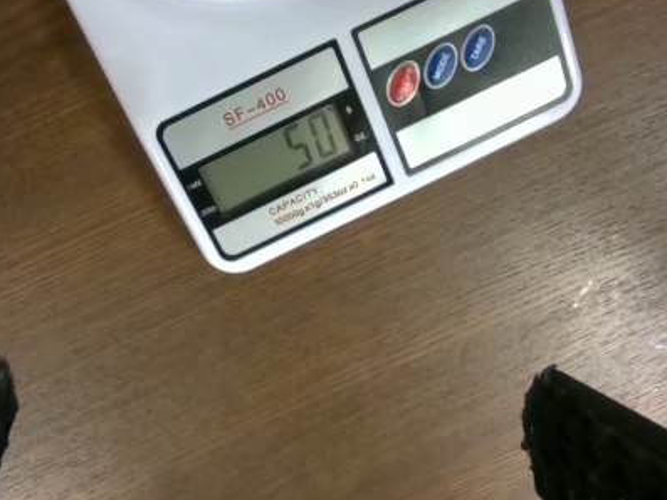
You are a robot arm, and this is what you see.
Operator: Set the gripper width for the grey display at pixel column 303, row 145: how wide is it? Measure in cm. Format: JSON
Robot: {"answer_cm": 1.7}
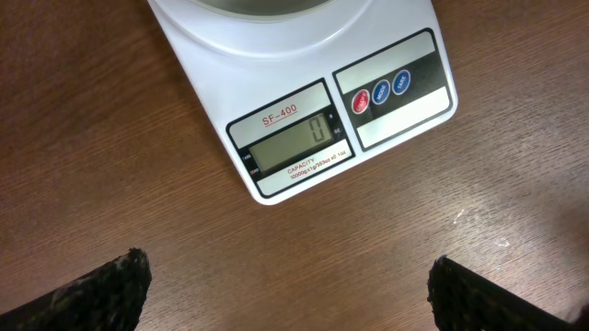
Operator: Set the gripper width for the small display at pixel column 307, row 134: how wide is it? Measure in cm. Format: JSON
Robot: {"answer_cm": 1.8}
